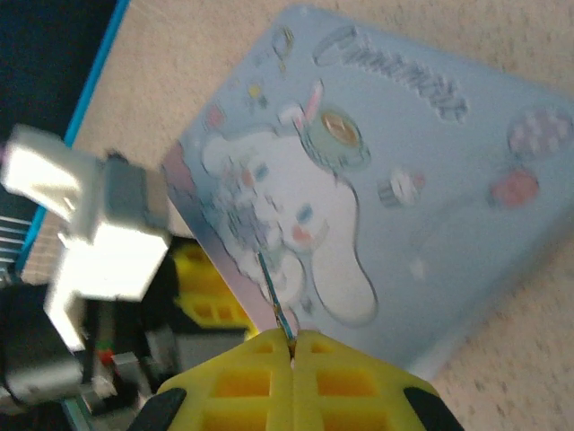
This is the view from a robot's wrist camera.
Depth-wise, the spot at (484, 60) exceeds the spot at (390, 103) by 5.6cm.
Depth-wise, the spot at (487, 351) exceeds the spot at (554, 184) by 6.3cm.
Depth-wise, the spot at (151, 370) exceeds the spot at (442, 255) by 4.3cm.
From where the picture was taken, the spot at (140, 318) is about 15.8cm away.
Between the spot at (151, 370) and the spot at (554, 184), the distance is 17.3cm.
Taking depth into account, the spot at (140, 318) and the spot at (484, 60) are 22.8cm apart.
